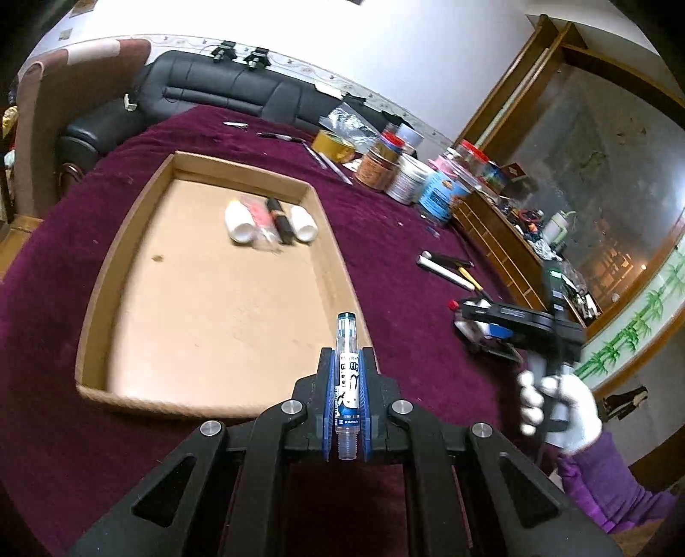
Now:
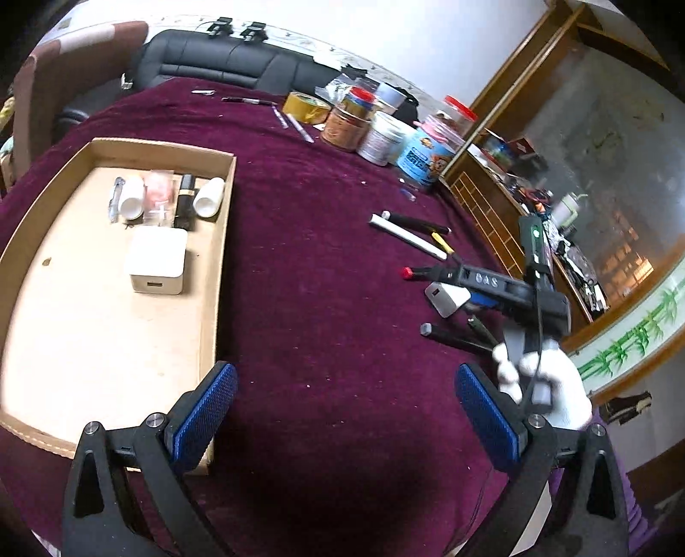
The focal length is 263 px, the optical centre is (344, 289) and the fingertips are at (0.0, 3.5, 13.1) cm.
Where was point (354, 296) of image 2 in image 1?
[424, 326]
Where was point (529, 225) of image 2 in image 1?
[548, 266]
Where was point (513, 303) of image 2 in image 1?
[537, 332]
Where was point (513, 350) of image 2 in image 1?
[535, 374]
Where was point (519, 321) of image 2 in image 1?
[541, 349]
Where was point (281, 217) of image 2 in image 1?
[358, 262]
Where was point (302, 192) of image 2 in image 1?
[362, 236]
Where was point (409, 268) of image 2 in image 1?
[455, 302]
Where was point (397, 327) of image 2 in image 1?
[457, 351]
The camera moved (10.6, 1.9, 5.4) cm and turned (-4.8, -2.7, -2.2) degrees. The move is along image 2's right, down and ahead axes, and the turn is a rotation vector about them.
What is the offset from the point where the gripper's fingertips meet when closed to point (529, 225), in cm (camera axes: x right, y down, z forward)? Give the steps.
In image 1: (548, 266)
Lens distortion: too large to triangulate
Estimated depth ≈ 21.8 cm
Right of the camera ≈ 19.3 cm
Down from the camera ≈ -6.6 cm
Offset = (right, down, depth) - fingertips = (19.3, -6.6, 21.8) - (0.0, 3.5, 13.1) = (19.3, -10.1, 8.7) cm
Between the fingers? no
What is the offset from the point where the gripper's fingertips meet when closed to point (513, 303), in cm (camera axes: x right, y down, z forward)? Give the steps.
In image 1: (537, 332)
Lens distortion: too large to triangulate
Estimated depth ≈ 20.6 cm
Right of the camera ≈ 15.6 cm
Down from the camera ≈ 1.3 cm
Offset = (right, down, depth) - fingertips = (15.6, 1.3, 20.6) - (0.0, 3.5, 13.1) = (15.6, -2.2, 7.5) cm
Between the fingers? no
